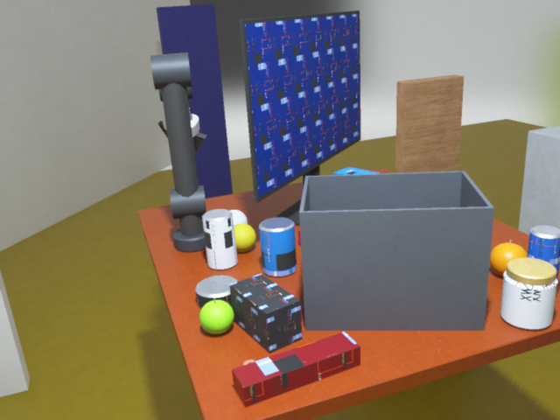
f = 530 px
### Is the jar at x=528, y=293 or the can at x=277, y=247 the nearer one?
jar

### What depth would a depth sensor at the camera report for the monitor at x=299, y=95 in inches? Leave out the unit.
50.2

### the camera and the surface at x=452, y=210 more than 10 inches apart?
yes

### Distance between the box at x=295, y=368 and the monitor at x=299, y=95 please
Measure in inches. Leave out the unit.
28.1

### Determine the distance from the can at x=277, y=247 to the jar at x=528, y=293. Measure in inches. Leave out the unit.
18.5

### how far away is the box at x=295, y=368 from the camera in this shot
Measure in inches. Leave out the unit.
30.4

### From where this photo was taken, how far away is the surface at x=229, y=274 in inches? Leave out the unit.
45.1

### distance camera the surface at x=535, y=252
Measure in inches. Leave out the unit.
36.7

